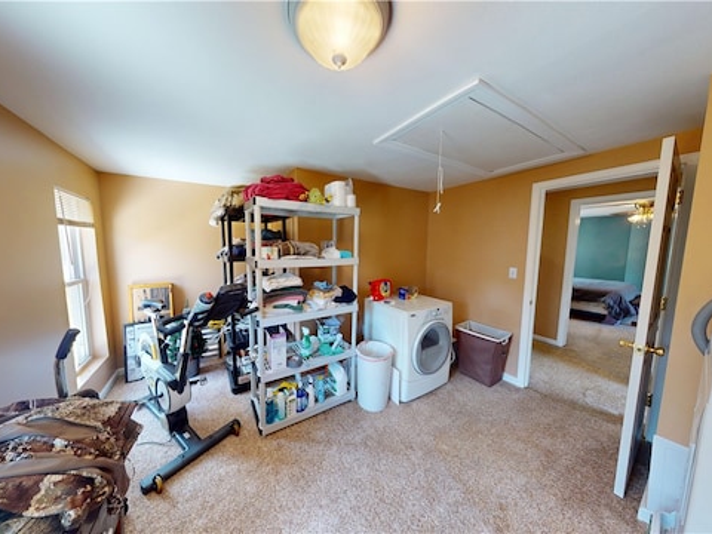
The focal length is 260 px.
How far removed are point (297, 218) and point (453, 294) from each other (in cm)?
212

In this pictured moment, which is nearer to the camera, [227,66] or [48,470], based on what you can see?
[48,470]

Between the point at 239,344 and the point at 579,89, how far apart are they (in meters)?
3.02

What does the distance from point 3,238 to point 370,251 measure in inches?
106

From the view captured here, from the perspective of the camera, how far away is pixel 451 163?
2.39 meters

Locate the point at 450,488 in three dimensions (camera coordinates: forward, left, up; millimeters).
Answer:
(1565, -542, -1317)

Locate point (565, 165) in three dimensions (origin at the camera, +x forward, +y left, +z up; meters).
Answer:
(2.37, -1.80, 0.88)

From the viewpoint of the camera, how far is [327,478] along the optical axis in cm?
157

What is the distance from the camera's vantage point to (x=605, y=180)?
2217 millimetres

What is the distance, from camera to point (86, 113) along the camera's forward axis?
1338 mm

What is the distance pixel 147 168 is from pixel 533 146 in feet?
10.8

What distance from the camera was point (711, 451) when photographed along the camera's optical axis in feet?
2.17

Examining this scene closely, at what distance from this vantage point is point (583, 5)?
2.90ft

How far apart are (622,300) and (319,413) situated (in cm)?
593

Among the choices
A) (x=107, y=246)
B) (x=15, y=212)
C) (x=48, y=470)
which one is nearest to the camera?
(x=48, y=470)

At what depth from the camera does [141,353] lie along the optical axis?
1.94m

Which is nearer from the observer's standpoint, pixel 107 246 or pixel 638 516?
pixel 638 516

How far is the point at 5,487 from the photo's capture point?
0.54 m

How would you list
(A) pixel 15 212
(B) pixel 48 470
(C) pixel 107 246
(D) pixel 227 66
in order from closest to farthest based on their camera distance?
1. (B) pixel 48 470
2. (D) pixel 227 66
3. (A) pixel 15 212
4. (C) pixel 107 246

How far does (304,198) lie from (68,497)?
181 cm

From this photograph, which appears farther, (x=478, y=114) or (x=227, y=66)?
(x=478, y=114)

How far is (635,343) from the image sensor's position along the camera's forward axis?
143 cm

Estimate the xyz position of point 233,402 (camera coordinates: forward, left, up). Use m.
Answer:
(2.23, 1.12, -1.22)
